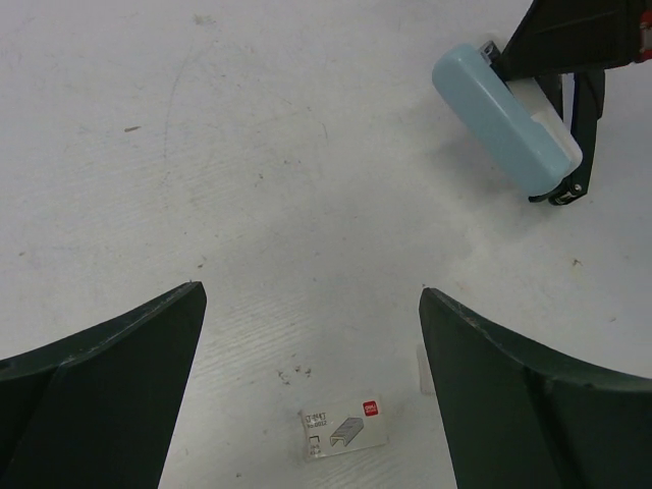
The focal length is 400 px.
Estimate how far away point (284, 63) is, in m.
0.36
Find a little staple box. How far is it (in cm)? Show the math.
Location: (345, 433)
Opposite edges: (306, 433), (384, 419)
Apparent size = √((384 − 306)² + (433 − 419)²) = 79 px
Physical size ≈ 4.9 cm
Depth = focal length × physical size ÷ apparent size = 400 × 4.9 ÷ 79 = 24.8 cm
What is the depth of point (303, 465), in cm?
25.3
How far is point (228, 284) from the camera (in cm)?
28.7
